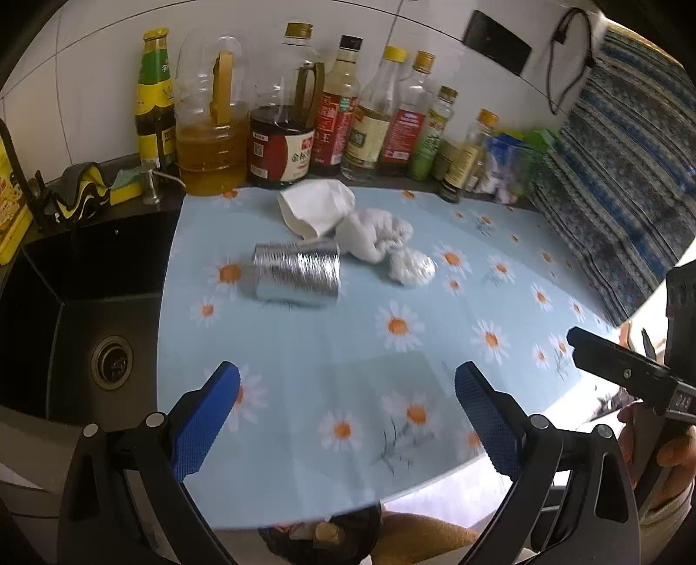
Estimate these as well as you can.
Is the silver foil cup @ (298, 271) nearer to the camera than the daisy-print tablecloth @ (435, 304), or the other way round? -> the silver foil cup
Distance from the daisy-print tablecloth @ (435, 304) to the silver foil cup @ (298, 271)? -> 17.6 cm
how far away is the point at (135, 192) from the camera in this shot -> 30.9 cm
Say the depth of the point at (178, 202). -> 32.9 cm
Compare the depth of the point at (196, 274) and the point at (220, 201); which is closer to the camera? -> the point at (196, 274)
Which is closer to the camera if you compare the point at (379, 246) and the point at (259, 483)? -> the point at (259, 483)
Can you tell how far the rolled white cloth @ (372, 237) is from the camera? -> 30.8 cm
